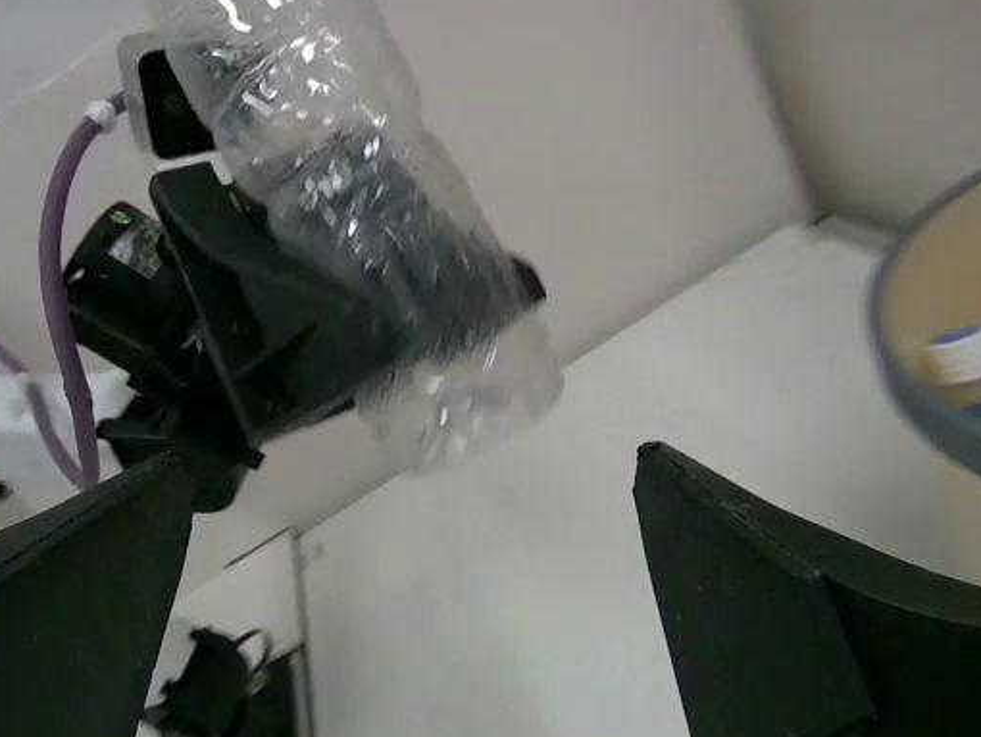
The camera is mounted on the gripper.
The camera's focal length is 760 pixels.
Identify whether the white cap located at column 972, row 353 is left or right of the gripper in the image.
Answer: right
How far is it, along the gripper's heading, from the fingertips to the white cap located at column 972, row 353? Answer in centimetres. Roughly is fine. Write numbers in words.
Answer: fourteen centimetres
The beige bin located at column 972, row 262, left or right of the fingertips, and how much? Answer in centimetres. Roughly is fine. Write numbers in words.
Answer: right twenty-seven centimetres
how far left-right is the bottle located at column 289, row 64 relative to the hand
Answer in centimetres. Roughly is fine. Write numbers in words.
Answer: left four centimetres
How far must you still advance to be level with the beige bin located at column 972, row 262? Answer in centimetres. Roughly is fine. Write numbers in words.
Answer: twenty centimetres
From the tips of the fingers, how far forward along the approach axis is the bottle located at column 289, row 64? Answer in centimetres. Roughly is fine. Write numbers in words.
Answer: thirteen centimetres
